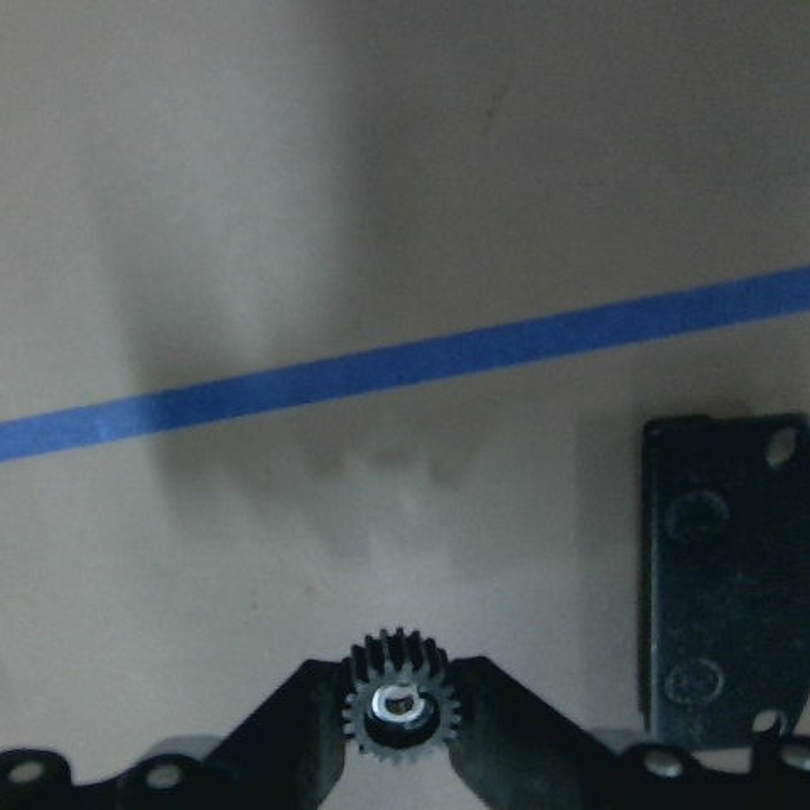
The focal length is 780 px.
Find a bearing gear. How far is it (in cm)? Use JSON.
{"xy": [400, 712], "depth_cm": 13.3}
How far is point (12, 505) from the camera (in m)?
0.192
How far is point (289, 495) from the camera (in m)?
0.188
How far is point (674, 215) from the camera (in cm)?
16.2
